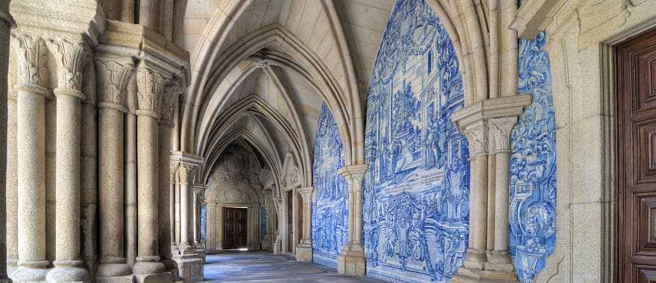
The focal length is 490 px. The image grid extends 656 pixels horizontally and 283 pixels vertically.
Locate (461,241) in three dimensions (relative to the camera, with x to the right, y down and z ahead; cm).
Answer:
(157, 118, 574)

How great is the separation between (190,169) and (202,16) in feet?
10.6

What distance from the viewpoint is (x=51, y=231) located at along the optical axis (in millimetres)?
2816

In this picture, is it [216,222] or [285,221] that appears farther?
[216,222]

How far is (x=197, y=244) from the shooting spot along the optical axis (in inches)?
475

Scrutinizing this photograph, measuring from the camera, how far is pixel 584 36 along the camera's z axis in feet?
11.7

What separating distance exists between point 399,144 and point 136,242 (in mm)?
5257

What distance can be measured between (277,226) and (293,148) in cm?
707

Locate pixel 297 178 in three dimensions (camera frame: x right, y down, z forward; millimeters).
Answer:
(-964, 1178, 15609)

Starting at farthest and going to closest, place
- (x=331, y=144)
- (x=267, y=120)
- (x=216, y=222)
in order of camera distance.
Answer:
(x=216, y=222), (x=267, y=120), (x=331, y=144)

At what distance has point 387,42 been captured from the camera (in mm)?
8602

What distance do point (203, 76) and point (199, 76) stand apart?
0.09 meters

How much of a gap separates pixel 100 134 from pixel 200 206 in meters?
12.3

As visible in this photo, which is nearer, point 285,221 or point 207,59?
point 207,59

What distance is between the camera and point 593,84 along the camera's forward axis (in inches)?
136

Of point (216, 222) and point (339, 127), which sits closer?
point (339, 127)

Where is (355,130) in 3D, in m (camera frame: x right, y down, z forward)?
(0.55, -0.21, 9.68)

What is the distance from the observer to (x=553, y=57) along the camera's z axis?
4.06 metres

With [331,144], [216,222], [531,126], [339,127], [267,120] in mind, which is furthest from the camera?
[216,222]

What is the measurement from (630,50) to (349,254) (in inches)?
278

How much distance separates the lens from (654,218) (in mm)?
3051

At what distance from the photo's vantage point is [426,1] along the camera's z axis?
690 centimetres

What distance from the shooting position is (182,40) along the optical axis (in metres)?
8.41
